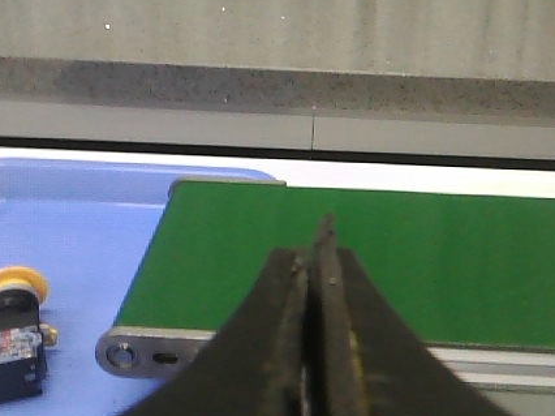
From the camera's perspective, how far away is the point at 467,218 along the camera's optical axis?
416mm

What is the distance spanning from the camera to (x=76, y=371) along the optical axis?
391mm

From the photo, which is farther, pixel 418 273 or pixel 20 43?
pixel 20 43

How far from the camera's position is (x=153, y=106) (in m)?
0.62

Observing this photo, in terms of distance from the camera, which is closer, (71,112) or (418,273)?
(418,273)

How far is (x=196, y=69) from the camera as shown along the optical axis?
0.59 meters

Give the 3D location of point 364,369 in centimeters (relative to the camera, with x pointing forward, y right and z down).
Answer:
(7.7, 1.0, 1.9)

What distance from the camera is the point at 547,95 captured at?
1.901 ft

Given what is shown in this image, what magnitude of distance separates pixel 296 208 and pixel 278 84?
0.668ft

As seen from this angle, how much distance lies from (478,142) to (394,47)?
13.3 cm

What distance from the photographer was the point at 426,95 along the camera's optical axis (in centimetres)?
58.9

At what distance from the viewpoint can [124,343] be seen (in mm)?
317

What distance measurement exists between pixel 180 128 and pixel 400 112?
216mm

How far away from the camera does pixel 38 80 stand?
60.1 centimetres

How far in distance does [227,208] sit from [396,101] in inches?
9.78

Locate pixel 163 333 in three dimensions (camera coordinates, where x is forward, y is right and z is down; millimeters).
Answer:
(317, -54, 59)

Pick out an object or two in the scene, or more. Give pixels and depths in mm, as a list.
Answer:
- blue tray [91,213]: 533 mm
- green conveyor belt [442,265]: 372 mm
- button [9,333]: 372 mm

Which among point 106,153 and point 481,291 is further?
point 106,153
